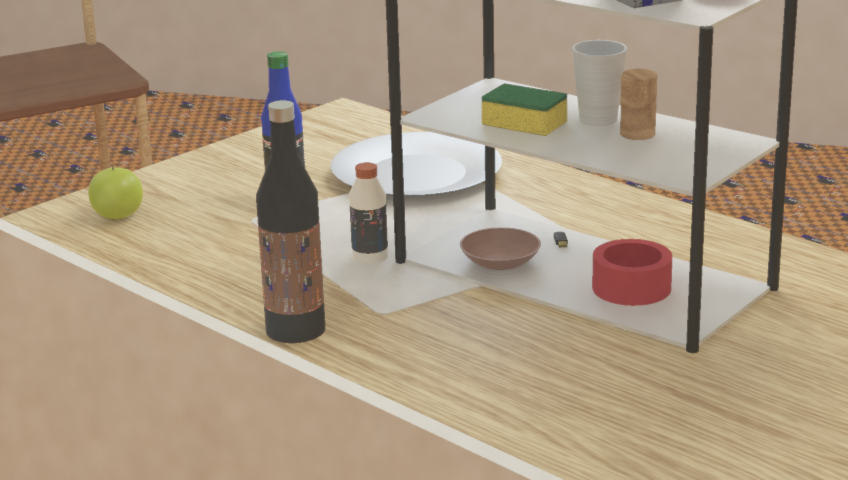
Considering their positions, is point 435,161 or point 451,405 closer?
point 451,405

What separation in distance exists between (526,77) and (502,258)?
2.791m

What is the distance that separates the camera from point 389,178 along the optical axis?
2.553 meters

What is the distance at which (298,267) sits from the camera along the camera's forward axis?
80.16 inches

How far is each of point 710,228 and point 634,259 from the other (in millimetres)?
213

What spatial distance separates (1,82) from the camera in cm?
406.6

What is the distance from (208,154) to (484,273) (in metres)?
0.652

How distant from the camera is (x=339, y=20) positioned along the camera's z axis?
16.758 feet

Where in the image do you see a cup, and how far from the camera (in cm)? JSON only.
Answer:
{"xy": [598, 80], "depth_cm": 212.5}

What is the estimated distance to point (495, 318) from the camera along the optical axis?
2124 mm

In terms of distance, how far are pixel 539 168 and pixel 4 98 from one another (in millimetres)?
1814

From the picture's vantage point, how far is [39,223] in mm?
2446

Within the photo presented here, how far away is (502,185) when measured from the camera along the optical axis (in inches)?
99.68

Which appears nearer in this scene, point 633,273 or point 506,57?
point 633,273

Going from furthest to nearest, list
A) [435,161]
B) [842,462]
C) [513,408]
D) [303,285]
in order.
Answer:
[435,161]
[303,285]
[513,408]
[842,462]

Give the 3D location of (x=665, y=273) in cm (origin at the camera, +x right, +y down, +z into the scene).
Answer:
(30.9, 4.3, 212.9)

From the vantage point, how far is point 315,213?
2.030 m

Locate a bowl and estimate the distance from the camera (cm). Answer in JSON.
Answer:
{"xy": [500, 247], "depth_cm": 228.9}

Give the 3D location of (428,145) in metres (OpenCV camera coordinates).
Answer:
(0.007, -0.151, 2.659)
